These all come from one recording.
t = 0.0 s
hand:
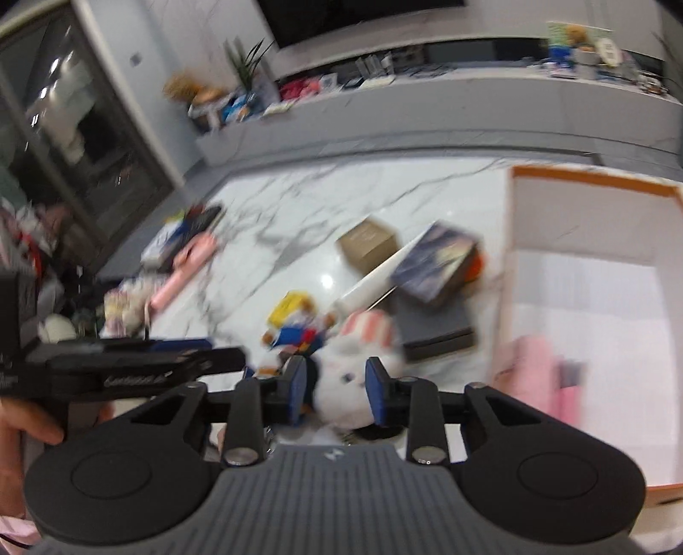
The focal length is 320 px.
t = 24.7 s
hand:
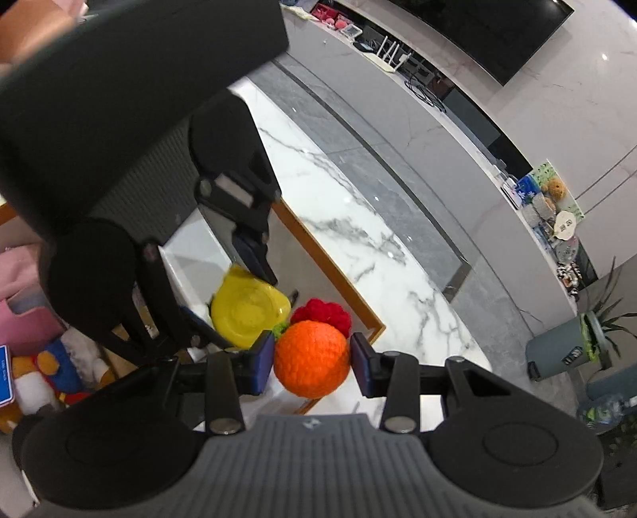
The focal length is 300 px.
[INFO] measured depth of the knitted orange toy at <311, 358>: 11.7 cm.
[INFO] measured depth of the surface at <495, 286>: 133.3 cm.
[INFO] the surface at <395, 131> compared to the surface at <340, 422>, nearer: The surface at <340, 422>.
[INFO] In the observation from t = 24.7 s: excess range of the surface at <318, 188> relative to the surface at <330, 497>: 38.5 cm.
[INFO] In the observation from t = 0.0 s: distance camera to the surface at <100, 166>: 198.3 cm.
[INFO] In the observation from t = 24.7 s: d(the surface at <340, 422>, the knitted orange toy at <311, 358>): 6.1 cm.
